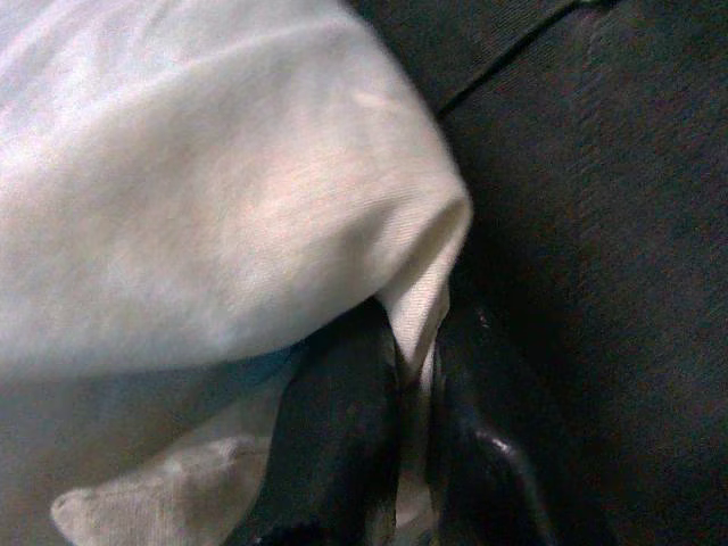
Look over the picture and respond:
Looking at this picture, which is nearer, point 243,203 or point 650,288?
point 243,203

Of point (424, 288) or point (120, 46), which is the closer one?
point (424, 288)

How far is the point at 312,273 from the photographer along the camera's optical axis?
0.063m

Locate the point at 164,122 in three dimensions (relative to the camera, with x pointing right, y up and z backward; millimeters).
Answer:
(-29, 21, -67)

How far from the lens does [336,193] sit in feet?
0.218

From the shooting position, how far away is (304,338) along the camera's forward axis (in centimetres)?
6.9

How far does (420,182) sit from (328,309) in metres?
0.023

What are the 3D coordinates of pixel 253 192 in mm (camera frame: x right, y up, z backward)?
(-16, 11, -66)

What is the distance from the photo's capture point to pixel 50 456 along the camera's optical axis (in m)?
0.075

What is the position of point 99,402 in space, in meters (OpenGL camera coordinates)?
(-0.042, -0.021, -0.073)

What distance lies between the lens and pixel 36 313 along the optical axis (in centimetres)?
6.1

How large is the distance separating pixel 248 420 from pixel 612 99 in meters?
0.109

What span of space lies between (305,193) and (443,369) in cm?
3.2

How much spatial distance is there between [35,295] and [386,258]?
0.155 feet

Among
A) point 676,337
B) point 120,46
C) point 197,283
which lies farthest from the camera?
point 676,337

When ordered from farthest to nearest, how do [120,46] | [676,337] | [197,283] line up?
[676,337] → [120,46] → [197,283]

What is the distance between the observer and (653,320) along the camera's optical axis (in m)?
0.121

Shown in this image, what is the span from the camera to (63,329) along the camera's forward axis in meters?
0.062

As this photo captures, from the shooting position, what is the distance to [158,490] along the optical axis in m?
0.068

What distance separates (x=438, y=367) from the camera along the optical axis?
67mm

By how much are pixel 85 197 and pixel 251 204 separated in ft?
0.071

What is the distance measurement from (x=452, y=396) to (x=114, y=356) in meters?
0.048
